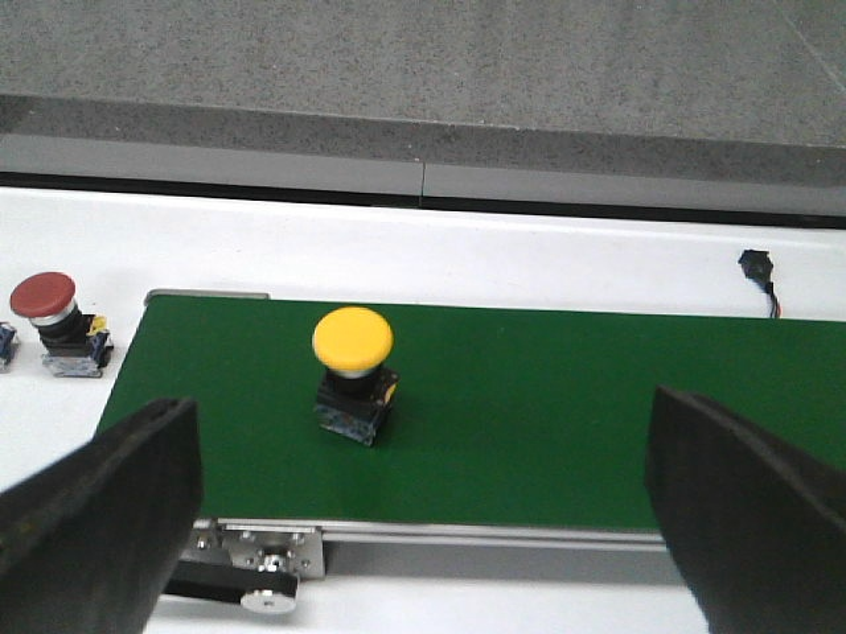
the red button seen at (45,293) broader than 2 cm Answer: yes
